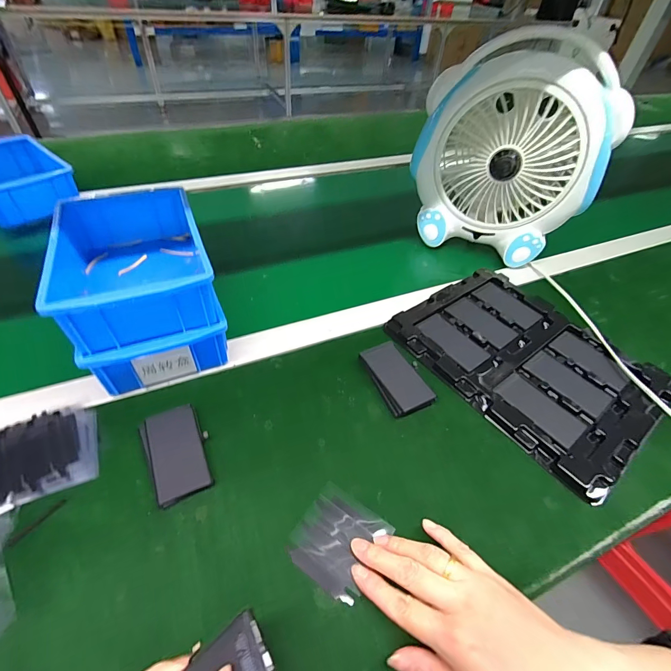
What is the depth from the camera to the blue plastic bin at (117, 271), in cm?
37.7
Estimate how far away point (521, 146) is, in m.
0.47
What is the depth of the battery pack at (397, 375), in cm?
40.4
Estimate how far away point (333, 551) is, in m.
0.29
